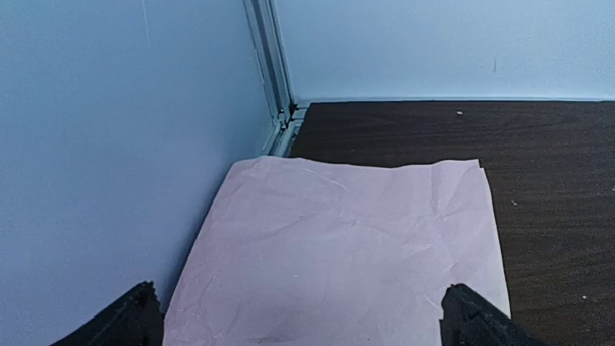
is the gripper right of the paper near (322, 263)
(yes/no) no
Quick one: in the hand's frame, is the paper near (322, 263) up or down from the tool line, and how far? 4.5 in down
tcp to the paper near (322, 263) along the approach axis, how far 5.1 in
